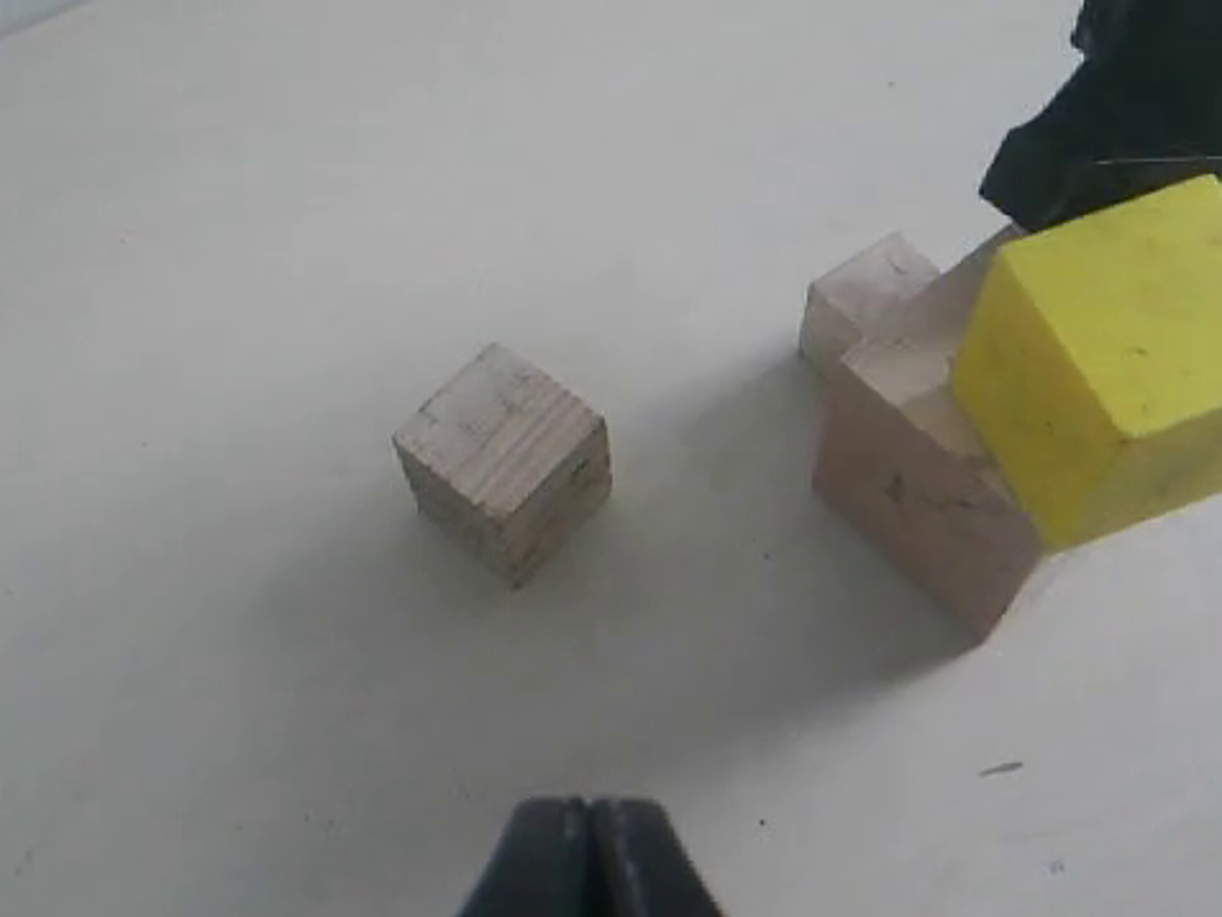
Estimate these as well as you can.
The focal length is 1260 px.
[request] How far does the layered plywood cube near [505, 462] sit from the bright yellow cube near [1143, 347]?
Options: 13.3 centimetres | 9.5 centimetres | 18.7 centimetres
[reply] 18.7 centimetres
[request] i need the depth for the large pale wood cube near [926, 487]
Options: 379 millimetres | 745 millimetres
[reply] 379 millimetres
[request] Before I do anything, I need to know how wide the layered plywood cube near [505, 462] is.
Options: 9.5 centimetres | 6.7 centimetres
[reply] 6.7 centimetres
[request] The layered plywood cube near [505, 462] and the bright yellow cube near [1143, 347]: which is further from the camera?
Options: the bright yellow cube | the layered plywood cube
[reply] the layered plywood cube
